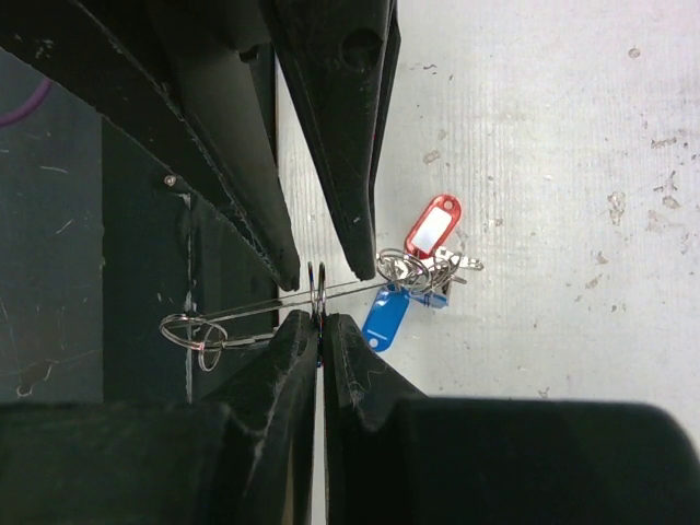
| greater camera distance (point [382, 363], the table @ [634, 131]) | table @ [634, 131] |
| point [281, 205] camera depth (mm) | 150 |
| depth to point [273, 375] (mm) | 90 |
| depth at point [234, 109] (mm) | 122 |
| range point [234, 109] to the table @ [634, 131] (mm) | 291 |
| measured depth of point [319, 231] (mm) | 335 |
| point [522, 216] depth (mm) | 320 |
